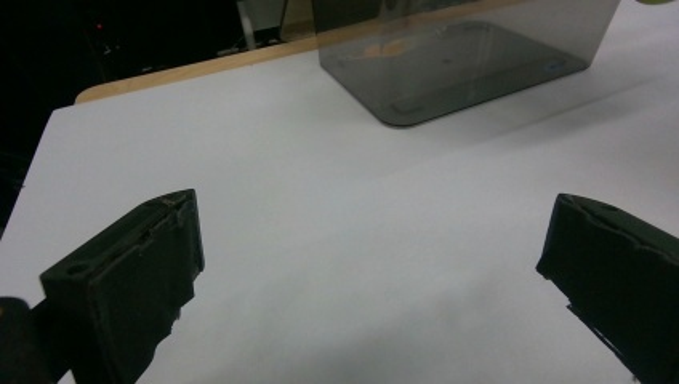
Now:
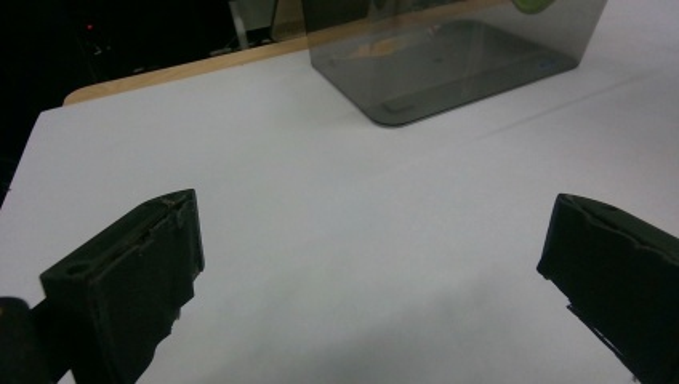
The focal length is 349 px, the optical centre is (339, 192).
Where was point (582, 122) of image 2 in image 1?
[592, 124]
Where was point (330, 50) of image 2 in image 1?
[339, 50]
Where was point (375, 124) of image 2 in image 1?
[384, 124]
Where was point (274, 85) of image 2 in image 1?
[283, 85]
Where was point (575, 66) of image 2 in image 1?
[586, 68]
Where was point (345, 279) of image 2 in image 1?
[353, 279]
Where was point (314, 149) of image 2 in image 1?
[323, 149]
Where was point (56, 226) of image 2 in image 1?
[68, 223]
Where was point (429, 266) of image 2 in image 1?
[438, 267]
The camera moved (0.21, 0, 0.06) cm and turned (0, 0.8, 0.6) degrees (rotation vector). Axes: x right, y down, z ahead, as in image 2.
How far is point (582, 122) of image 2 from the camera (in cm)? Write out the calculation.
In image 1: (592, 124)
Lens distortion: small
Corrected for the turn = (592, 124) rotated by (0, -0.8, -0.6) degrees = (584, 122)
Shift in x = 584 - 582 = 2 px, too small to triangulate
Depth ~ 26.5 cm
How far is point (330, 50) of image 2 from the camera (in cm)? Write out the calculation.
In image 1: (339, 50)
Lens distortion: small
Corrected for the turn = (339, 50) rotated by (0, -0.8, -0.6) degrees = (333, 50)
Shift in x = 333 - 330 = 3 px, too small to triangulate
Depth ~ 30.9 cm
